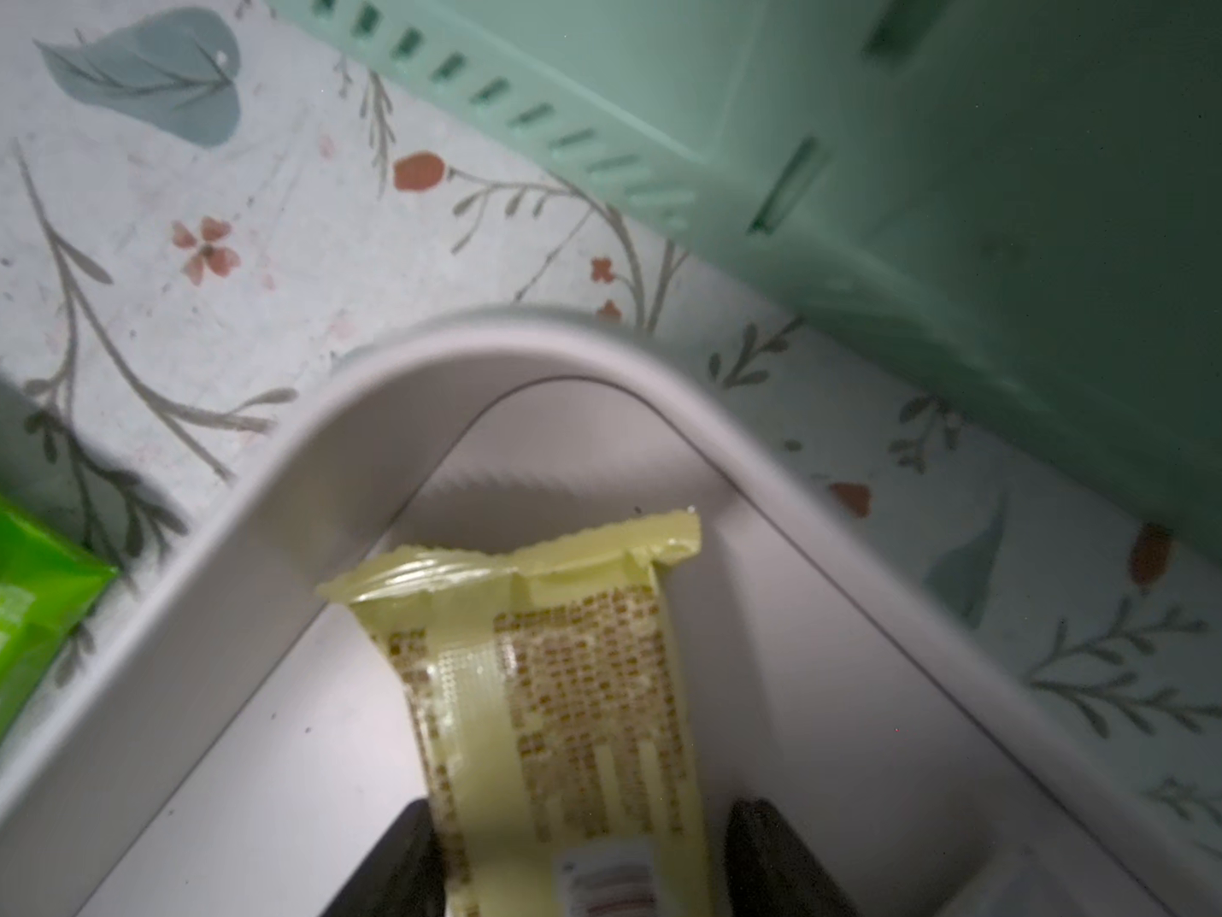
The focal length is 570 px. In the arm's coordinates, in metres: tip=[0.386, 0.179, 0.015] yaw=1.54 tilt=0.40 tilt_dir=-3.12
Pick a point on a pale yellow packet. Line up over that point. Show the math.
Pale yellow packet: at (571, 710)
Where the gripper would land: (598, 829)
Offset right in the image: about -0.003 m
Offset up in the image: about 0.025 m
Image right, in the arm's axes = (cos(yaw), sin(yaw)) = (cos(1.54), sin(1.54)) = (0.031, 1.000)
Image up, in the arm's axes = (-sin(yaw), cos(yaw)) = (-1.000, 0.031)
Move = offset right * image right + offset up * image up = -0.003 * (0.031, 1.000) + 0.025 * (-1.000, 0.031) = (-0.025, -0.002) m
New position = tip + move = (0.386, 0.179) + (-0.025, -0.002) = (0.361, 0.177) m
Length of the move = sqrt((-0.025)^2 + (-0.002)^2) = 0.025 m
Lined up before moving (within 0.02 m)? 0.025 >= 0.02, so no
